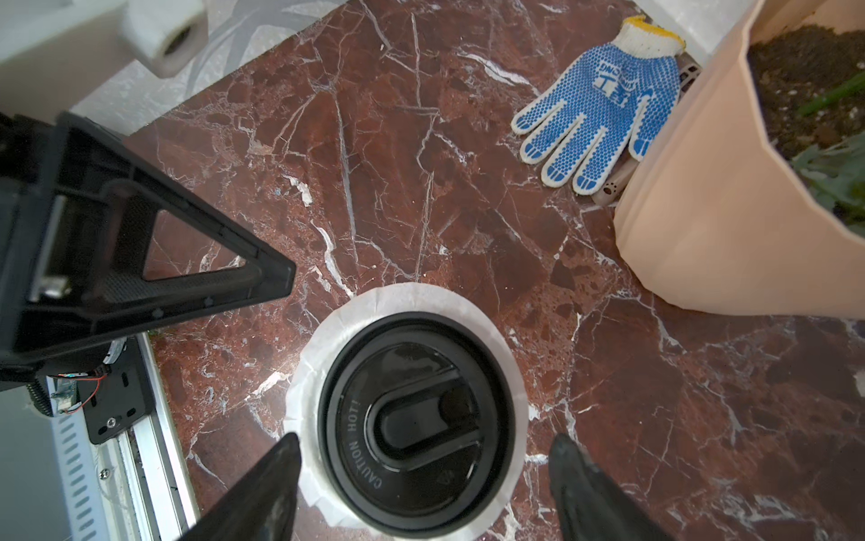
Q: If the blue-dotted work glove is to end up where the black lid is now, must it go right or left in the camera view?
a: right b: left
A: b
Q: If this shot were displayed unmirrored, unlike a selfie preview, is the black lid on the right or left of the blue-dotted work glove?
a: left b: right
A: a
Q: Were the photo printed and hung upside down on a wall, which of the black lid or the blue-dotted work glove would be seen nearer the ceiling?
a: the blue-dotted work glove b: the black lid
A: b
Q: If the two objects were actually the same size, which would look smaller in the image, the blue-dotted work glove or the black lid?
a: the blue-dotted work glove b: the black lid
A: a
Q: Relative to the black lid, does the blue-dotted work glove belong to the foreground or the background of the shot?
a: the background b: the foreground
A: a
Q: Suppose the image is mirrored top-to-bottom; is the black lid then positioned lower in it than the blue-dotted work glove?
a: no b: yes
A: a
